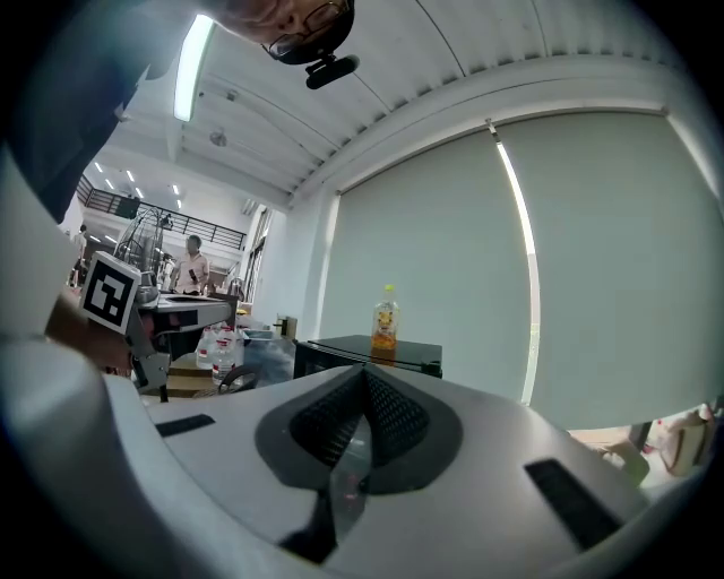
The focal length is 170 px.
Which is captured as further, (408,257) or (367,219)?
(367,219)

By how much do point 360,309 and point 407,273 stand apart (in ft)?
1.70

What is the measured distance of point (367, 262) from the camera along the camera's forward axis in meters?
1.49

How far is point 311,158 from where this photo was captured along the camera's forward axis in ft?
6.24

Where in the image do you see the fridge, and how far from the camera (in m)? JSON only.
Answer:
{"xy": [369, 352], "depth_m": 0.449}

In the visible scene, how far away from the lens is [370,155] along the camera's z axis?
1.52 m

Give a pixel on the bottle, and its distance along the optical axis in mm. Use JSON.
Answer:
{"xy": [386, 320], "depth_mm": 508}

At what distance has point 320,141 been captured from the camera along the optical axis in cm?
161.9

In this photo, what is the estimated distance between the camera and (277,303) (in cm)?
221.0

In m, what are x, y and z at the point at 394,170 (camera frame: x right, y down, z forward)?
(0.275, -1.094, 1.476)

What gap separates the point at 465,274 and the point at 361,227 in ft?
3.50

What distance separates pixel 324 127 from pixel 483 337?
2.32 meters

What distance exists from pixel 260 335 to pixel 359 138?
230.7cm

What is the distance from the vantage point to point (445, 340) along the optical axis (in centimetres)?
93.3

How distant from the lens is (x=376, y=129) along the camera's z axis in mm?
1322

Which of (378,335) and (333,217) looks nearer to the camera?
(378,335)

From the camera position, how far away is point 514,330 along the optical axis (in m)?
0.69

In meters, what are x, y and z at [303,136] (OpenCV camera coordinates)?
(-0.707, -1.669, 1.530)

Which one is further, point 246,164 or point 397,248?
point 246,164
